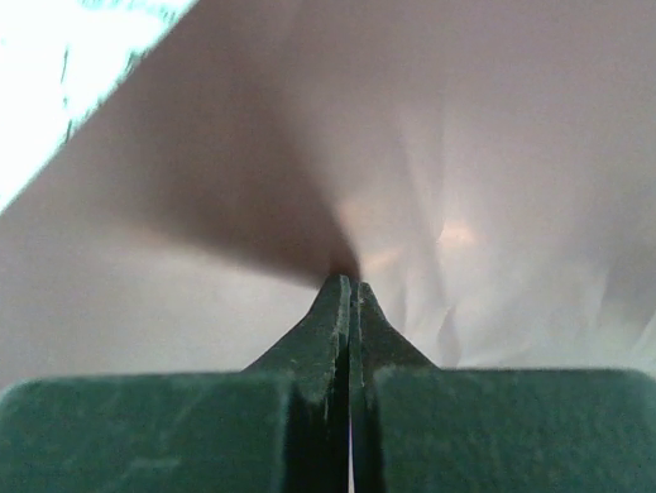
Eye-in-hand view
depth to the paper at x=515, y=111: 0.127 m
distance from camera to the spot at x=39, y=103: 0.101 m
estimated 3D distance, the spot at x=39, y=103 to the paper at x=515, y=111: 0.111 m
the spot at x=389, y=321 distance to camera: 0.106 m
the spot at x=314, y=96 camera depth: 0.113 m
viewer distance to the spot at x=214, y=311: 0.146 m
